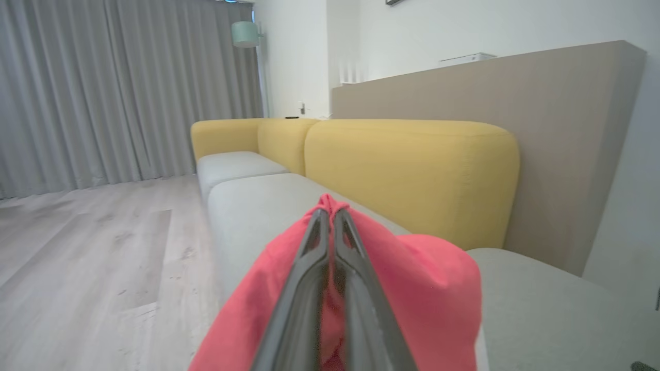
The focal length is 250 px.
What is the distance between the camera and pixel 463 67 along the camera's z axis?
94.4 centimetres

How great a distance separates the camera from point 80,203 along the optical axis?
216.3cm

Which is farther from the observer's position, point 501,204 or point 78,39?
point 78,39

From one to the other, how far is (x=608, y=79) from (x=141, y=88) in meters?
3.64

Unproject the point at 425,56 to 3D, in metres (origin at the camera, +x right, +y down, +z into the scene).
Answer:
(0.520, -0.771, 1.369)

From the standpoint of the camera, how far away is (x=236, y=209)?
99.8cm

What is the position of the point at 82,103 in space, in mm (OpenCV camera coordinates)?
(-2612, -975, 2521)

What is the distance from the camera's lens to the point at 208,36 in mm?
2917

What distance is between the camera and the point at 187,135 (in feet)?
10.03

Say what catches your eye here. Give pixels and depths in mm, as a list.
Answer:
- pale wooden floor [93,257]: 1324 mm

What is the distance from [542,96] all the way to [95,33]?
3719 mm

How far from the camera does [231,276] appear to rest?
26.13 inches

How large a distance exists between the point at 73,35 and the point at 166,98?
96.5 centimetres

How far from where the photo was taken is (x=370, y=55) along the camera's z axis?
5.753 ft

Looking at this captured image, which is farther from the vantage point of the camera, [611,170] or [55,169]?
[55,169]

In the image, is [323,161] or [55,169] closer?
[323,161]

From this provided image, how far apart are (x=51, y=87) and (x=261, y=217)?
3177mm

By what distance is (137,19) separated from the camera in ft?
8.40
